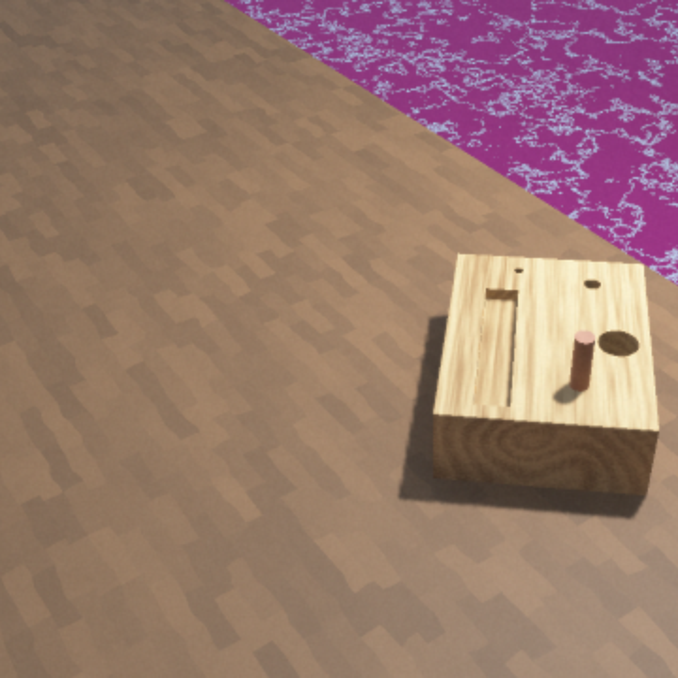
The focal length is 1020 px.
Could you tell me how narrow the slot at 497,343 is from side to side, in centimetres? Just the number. 2.7
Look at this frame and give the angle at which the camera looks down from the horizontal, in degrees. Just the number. 39
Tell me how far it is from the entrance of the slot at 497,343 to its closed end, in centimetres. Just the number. 1.1
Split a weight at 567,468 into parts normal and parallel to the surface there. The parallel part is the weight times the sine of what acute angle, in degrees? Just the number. 90
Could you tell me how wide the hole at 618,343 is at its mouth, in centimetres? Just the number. 3.2
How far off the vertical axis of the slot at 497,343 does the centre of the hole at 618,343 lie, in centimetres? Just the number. 9.4
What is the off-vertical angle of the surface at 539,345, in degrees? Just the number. 90
